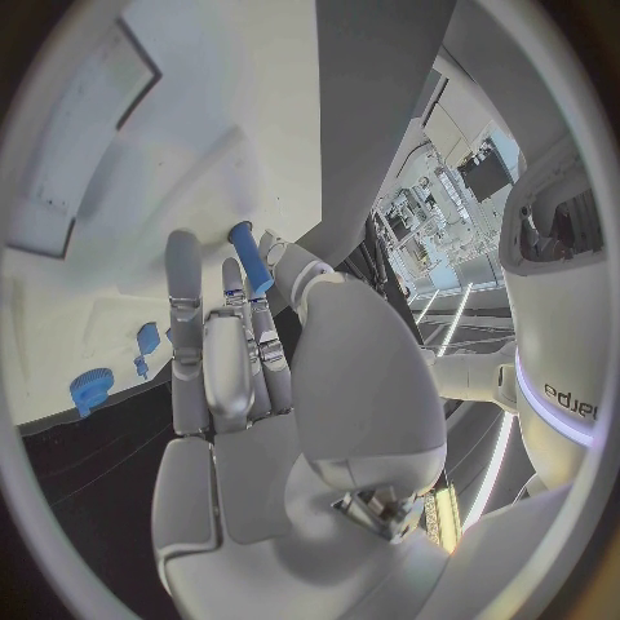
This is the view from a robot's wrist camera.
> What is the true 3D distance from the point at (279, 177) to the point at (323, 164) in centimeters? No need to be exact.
5 centimeters or so.
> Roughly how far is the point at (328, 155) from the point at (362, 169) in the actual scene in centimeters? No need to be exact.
8 centimeters or so.
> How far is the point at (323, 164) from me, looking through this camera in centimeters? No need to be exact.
That's 13 centimeters.
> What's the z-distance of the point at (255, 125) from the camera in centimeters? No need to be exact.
Close to 7 centimeters.
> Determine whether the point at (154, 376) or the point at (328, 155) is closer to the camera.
Pretty sure it's the point at (328, 155).
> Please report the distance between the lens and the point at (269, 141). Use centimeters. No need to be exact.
The camera is 8 centimeters from the point at (269, 141).
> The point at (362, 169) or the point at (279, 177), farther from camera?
The point at (362, 169) is further away.
